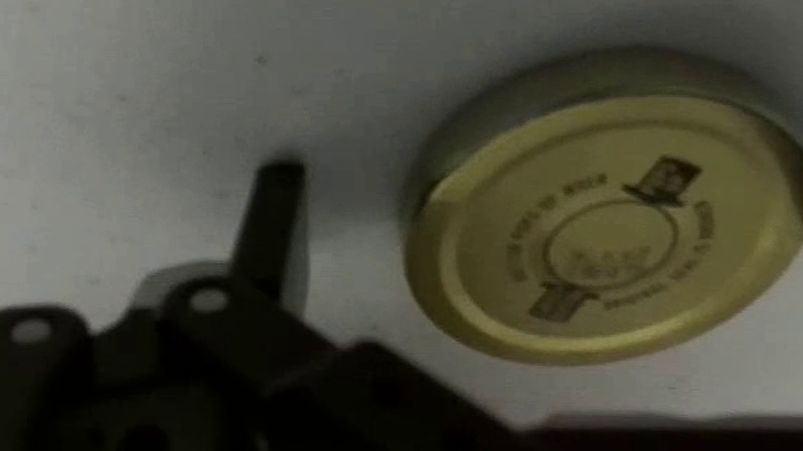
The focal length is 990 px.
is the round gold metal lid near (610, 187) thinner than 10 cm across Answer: Yes.
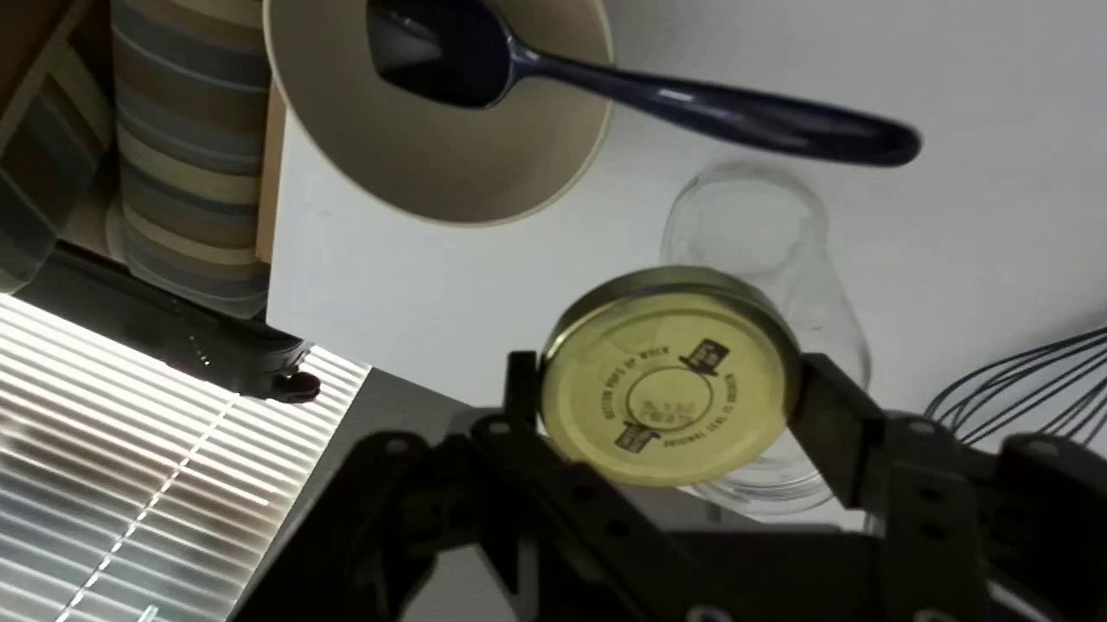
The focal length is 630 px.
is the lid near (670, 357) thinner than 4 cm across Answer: No.
